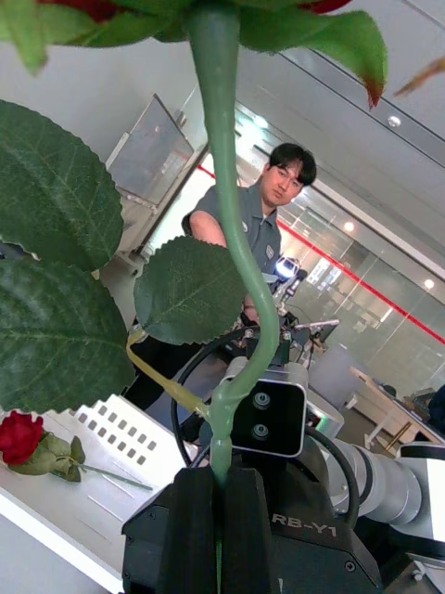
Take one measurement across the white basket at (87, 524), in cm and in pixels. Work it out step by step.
Physical span ≈ 28.6 cm
Edges: (48, 546), (143, 413)
Apparent span = √((143 − 48)² + (546 − 413)²) = 163 px
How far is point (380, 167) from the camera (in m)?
3.84
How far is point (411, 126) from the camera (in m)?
2.98
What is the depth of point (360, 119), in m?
3.34
